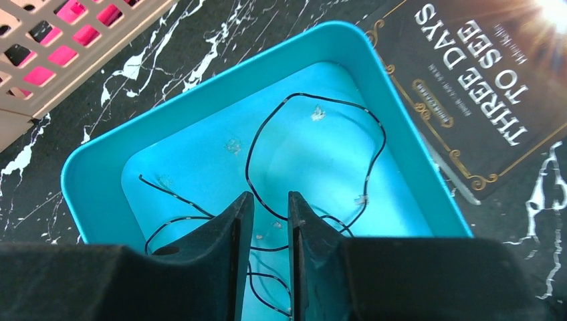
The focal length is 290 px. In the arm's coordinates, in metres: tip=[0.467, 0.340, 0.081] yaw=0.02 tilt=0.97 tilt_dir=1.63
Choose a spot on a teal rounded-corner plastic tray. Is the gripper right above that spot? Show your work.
Teal rounded-corner plastic tray: pixel (93, 180)
Spot straight below the gripper: (276, 196)
Offset right in the image ≈ -0.108 m
Offset up in the image ≈ 0.010 m
Image right, in the arm's axes = (cos(yaw), sin(yaw)) = (cos(0.02), sin(0.02)) = (1.000, 0.020)
Image up, in the arm's axes = (-sin(yaw), cos(yaw)) = (-0.020, 1.000)
Move = offset right * image right + offset up * image up = -0.108 * (1.000, 0.020) + 0.010 * (-0.020, 1.000) = (-0.108, 0.008) m
Goal = tip + move = (0.467, 0.340) + (-0.108, 0.008) = (0.359, 0.348) m
Distance to move = sqrt((-0.108)^2 + 0.008^2) = 0.108 m
Lined up (within 0.02 m)? 0.108 >= 0.02, so no
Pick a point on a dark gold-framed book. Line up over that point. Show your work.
Dark gold-framed book: pixel (481, 87)
Spot straight below the gripper: (276, 196)
Offset right in the image ≈ 0.141 m
Offset up in the image ≈ 0.071 m
Image right, in the arm's axes = (cos(yaw), sin(yaw)) = (cos(0.02), sin(0.02)) = (1.000, 0.020)
Image up, in the arm's axes = (-sin(yaw), cos(yaw)) = (-0.020, 1.000)
Move = offset right * image right + offset up * image up = 0.141 * (1.000, 0.020) + 0.071 * (-0.020, 1.000) = (0.140, 0.074) m
Goal = tip + move = (0.467, 0.340) + (0.140, 0.074) = (0.607, 0.414) m
Distance to move = sqrt(0.140^2 + 0.074^2) = 0.158 m
Lined up before the move (within 0.02 m)? 0.158 >= 0.02, so no
